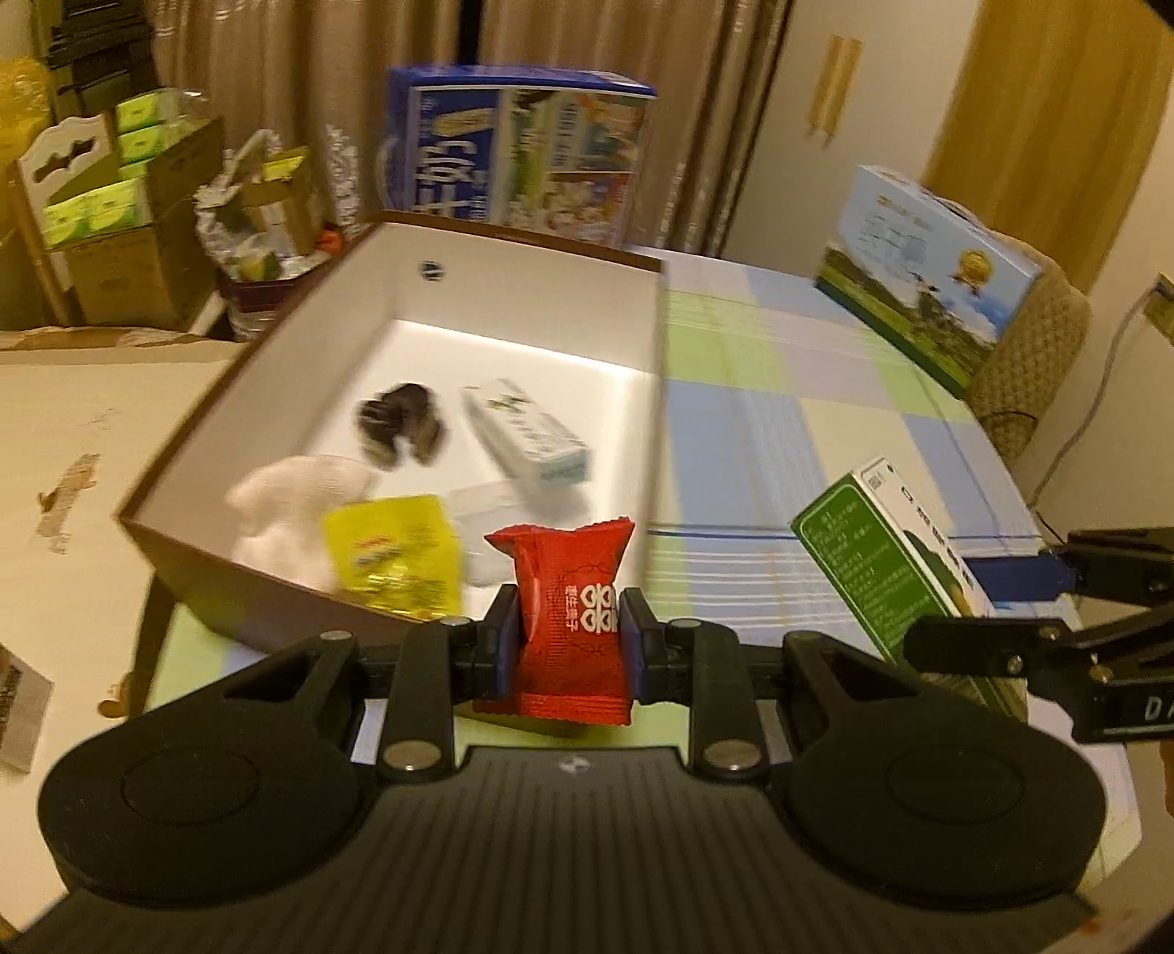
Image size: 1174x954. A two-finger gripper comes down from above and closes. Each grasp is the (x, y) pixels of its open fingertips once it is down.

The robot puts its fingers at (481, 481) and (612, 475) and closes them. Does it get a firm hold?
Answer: No

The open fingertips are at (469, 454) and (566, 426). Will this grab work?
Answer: Yes

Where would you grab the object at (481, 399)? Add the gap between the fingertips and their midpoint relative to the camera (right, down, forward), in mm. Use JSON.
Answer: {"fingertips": [[463, 458], [569, 422]], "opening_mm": 85, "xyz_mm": [-40, -18, 385]}

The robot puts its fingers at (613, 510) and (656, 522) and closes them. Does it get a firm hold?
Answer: Yes

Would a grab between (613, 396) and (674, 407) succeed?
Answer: No

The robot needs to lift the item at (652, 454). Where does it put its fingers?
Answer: [[619, 456], [665, 466]]

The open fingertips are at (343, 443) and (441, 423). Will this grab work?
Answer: No

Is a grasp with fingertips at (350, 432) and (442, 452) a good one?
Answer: Yes

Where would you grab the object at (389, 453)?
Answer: [[352, 423], [454, 439]]

